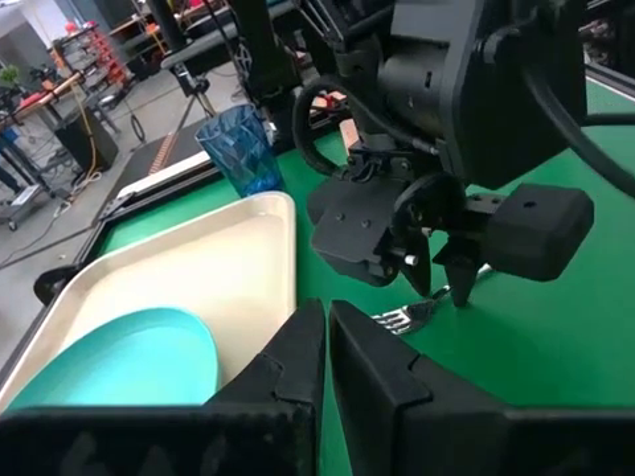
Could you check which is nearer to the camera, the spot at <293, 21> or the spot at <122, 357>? Should be the spot at <122, 357>.
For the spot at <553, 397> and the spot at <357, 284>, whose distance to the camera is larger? The spot at <357, 284>, I'd say.
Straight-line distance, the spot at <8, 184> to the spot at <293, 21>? roughly 4.826 m
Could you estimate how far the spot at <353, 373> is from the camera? Its depth is about 0.080 m.
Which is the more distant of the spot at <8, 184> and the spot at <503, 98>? The spot at <8, 184> is further away.
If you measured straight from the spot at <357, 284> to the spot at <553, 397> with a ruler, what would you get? I'd say 0.177 m.
